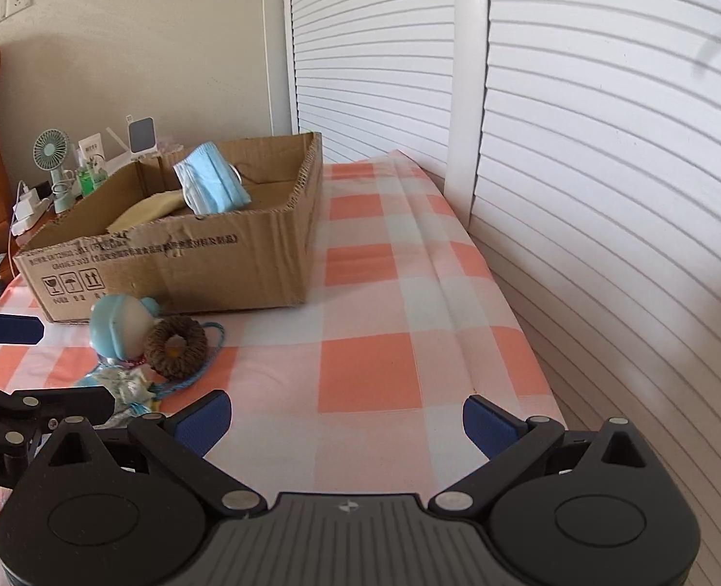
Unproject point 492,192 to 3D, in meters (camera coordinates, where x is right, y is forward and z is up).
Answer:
(0.142, 0.361, 0.110)

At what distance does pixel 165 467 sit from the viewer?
60 millimetres

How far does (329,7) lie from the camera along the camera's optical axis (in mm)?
587

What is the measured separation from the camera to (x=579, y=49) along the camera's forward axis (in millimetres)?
200

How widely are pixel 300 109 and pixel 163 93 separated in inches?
15.92

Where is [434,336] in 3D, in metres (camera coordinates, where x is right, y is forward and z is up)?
(0.047, 0.223, -0.027)

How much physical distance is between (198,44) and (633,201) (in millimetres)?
1056

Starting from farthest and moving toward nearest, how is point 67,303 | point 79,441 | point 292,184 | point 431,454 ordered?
point 292,184 > point 67,303 > point 431,454 > point 79,441

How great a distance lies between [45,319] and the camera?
25.2 centimetres

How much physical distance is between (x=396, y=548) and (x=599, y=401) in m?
0.35

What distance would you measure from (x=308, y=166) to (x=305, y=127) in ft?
2.46

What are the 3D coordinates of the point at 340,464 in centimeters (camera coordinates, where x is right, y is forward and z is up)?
(-0.9, 15.9, -8.2)

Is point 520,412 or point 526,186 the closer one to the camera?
point 520,412

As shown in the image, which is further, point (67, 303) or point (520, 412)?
point (67, 303)

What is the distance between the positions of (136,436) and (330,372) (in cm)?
14.0

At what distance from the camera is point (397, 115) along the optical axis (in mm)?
533

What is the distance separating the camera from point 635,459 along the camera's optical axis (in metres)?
0.06

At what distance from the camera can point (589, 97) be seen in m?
0.21

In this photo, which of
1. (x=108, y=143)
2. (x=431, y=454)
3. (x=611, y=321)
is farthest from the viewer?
(x=108, y=143)

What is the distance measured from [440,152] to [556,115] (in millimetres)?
232

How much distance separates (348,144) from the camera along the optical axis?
730 mm

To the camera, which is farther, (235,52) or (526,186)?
(235,52)

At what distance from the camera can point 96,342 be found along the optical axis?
0.19 metres
